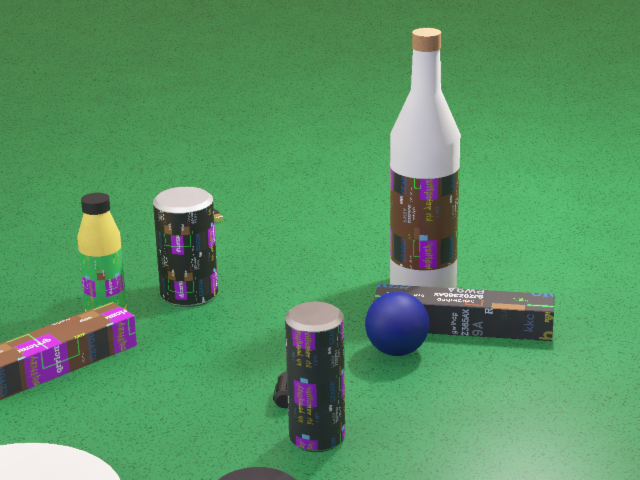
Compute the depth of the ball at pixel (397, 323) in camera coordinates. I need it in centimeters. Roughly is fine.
139 cm
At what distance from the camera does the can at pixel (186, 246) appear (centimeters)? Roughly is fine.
150 cm
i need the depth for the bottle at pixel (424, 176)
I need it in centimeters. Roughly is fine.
147 cm
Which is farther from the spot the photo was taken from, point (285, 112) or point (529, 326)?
point (285, 112)
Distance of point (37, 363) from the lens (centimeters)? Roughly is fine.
138 cm
